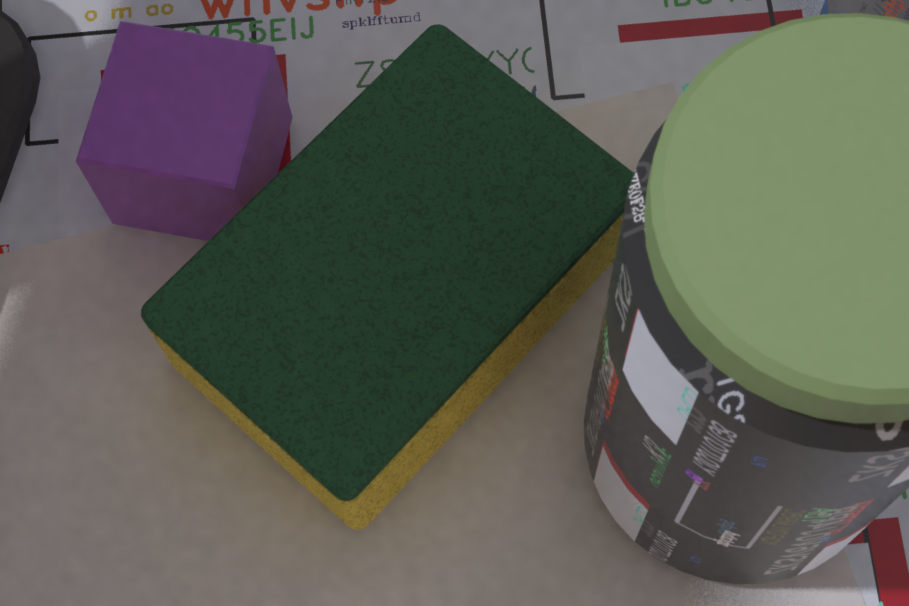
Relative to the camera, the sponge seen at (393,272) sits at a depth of 375 mm.
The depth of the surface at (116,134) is 387 mm.
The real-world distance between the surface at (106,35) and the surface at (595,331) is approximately 168 mm.
